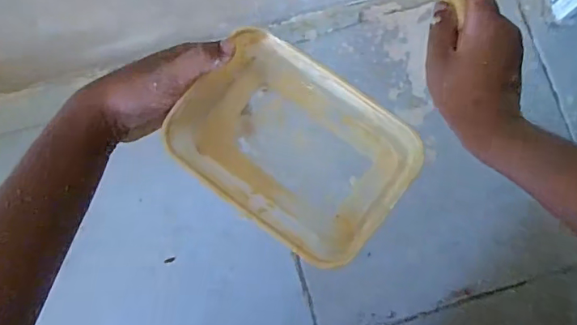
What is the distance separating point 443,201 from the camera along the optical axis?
668mm

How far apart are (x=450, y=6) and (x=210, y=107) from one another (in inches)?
8.26

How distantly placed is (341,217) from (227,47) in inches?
6.09

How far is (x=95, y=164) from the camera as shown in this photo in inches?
15.18

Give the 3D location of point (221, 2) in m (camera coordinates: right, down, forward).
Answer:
(-0.080, -0.190, 0.589)

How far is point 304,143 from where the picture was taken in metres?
0.413

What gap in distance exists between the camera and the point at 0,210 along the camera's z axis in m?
0.347

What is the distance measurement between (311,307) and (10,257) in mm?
397

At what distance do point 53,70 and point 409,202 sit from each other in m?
0.546

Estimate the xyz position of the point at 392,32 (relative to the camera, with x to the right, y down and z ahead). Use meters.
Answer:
(0.144, -0.180, 0.685)

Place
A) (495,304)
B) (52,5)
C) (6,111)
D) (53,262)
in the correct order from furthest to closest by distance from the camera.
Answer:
(6,111) → (495,304) → (52,5) → (53,262)

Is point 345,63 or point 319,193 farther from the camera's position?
point 345,63

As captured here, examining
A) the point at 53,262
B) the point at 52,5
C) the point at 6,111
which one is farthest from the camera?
the point at 6,111

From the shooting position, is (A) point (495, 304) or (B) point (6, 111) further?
(B) point (6, 111)

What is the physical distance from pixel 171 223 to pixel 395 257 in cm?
30.5

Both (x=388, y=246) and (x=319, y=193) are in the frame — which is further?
(x=388, y=246)

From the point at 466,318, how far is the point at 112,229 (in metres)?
0.480

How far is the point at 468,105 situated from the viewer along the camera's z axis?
1.237 feet

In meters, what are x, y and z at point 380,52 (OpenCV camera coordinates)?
(0.128, -0.153, 0.686)

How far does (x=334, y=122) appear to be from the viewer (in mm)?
412

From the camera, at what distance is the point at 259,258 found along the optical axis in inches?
26.79

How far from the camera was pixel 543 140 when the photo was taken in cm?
35.5

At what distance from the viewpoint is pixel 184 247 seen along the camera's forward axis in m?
0.687
